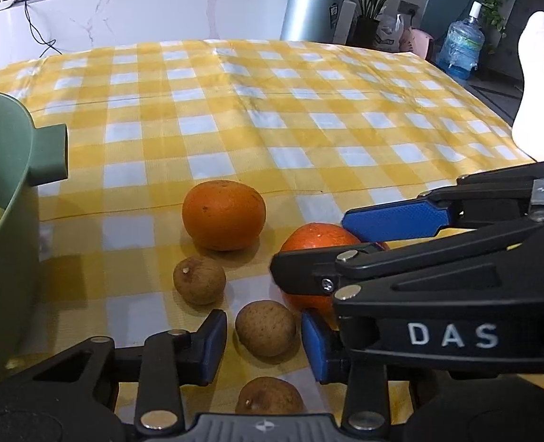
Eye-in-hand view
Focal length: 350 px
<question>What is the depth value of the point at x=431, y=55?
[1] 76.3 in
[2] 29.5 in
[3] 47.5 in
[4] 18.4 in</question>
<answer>[1] 76.3 in</answer>
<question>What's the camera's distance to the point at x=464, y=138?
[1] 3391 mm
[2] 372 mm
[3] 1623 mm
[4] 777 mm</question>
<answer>[2] 372 mm</answer>
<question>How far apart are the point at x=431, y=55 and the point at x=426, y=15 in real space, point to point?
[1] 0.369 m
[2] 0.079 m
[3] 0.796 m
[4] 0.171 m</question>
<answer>[1] 0.369 m</answer>
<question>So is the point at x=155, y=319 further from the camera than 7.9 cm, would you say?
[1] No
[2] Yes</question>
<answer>[2] Yes</answer>
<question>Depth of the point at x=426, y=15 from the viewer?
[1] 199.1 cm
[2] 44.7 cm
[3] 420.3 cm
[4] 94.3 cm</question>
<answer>[1] 199.1 cm</answer>
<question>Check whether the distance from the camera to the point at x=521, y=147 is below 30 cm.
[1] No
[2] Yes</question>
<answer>[1] No</answer>
